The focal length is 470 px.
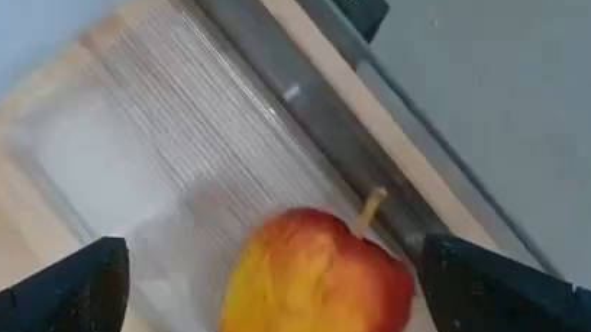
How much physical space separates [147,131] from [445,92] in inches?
6.64

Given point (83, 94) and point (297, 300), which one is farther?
point (83, 94)

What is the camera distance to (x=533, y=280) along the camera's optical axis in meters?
0.084

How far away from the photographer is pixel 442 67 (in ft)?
0.926

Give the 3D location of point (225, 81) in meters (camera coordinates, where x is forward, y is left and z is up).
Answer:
(0.258, 0.040, 0.046)

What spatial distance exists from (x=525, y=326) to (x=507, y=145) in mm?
222

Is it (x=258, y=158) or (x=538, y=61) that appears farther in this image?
(x=538, y=61)

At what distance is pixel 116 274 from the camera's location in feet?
0.297

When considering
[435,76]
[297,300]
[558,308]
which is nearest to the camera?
[558,308]

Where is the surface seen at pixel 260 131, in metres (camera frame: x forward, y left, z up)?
(0.259, 0.020, 0.019)

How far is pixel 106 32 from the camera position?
0.249 m

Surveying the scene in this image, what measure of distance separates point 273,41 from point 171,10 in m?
0.060

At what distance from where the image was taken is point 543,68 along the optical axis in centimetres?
29.7

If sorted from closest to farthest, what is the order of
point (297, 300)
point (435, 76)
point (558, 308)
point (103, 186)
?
1. point (558, 308)
2. point (297, 300)
3. point (103, 186)
4. point (435, 76)

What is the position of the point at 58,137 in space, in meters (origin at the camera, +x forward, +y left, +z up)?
(0.240, 0.128, 0.016)

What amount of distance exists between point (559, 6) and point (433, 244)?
0.261 metres

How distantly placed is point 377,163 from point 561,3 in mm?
160

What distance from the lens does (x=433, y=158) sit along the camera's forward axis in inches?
10.50

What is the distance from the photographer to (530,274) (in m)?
0.087

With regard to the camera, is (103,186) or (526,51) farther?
(526,51)

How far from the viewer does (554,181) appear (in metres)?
0.286

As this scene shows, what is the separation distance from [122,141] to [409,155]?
0.154 meters

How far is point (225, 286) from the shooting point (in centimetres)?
24.8
